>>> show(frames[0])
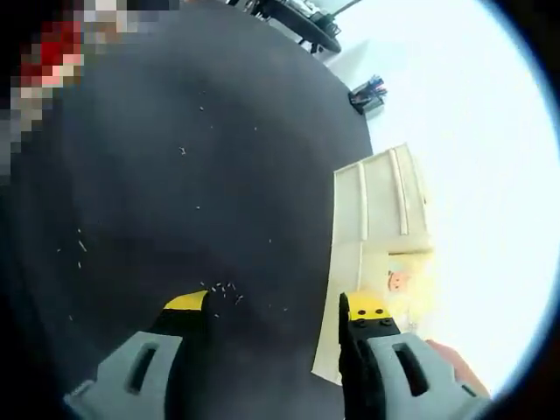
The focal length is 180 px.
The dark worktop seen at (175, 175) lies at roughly 15.6 cm from the camera.
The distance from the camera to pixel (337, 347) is 19.1 cm.
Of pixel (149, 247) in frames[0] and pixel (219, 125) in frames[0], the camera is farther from pixel (219, 125) in frames[0].
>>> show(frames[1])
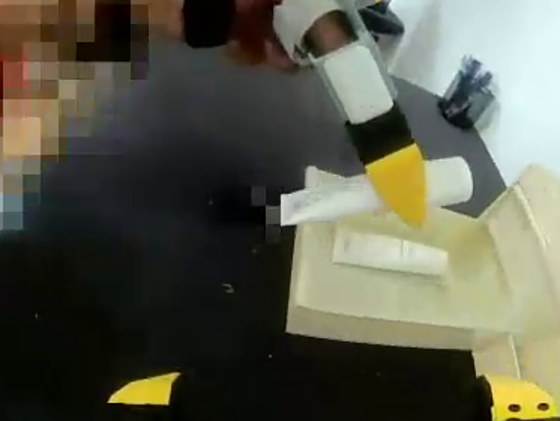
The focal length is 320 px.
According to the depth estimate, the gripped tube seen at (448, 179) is 15.8 cm from the camera.
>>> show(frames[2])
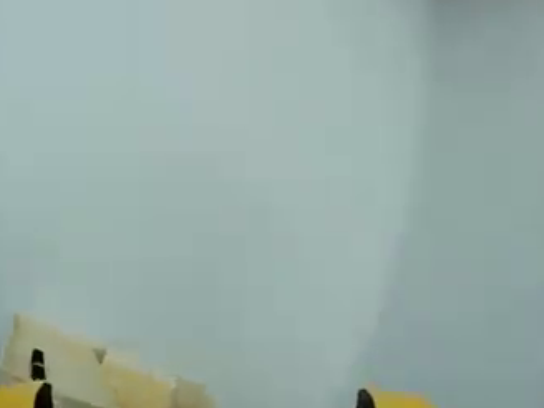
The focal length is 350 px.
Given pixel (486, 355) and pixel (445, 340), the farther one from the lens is pixel (445, 340).
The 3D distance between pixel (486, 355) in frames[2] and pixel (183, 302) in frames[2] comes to 61.7 cm.
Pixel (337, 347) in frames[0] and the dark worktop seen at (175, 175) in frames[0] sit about 28.7 cm from each other.
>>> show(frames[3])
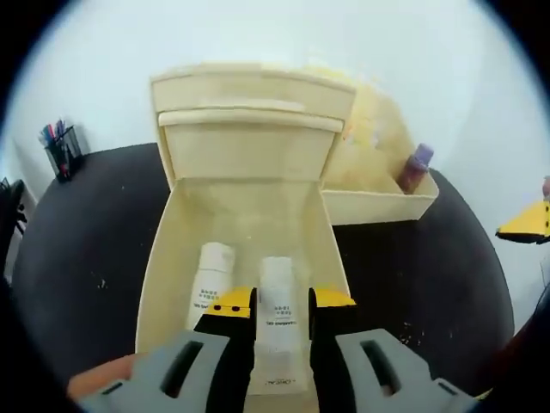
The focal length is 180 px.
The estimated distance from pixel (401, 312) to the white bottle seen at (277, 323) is 13.8 cm.
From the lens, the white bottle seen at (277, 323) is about 10.7 cm away.
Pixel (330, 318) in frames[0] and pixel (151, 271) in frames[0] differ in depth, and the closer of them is pixel (151, 271) in frames[0].
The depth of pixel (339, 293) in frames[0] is 23.0 cm.
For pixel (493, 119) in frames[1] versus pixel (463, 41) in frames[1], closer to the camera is pixel (493, 119) in frames[1].
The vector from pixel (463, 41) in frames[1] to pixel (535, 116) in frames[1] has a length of 39.2 cm.
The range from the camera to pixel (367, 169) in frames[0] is 26.0 cm.
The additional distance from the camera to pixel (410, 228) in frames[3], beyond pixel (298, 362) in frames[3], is 13.2 cm.
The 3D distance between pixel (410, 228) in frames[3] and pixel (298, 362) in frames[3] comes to 24.2 cm.
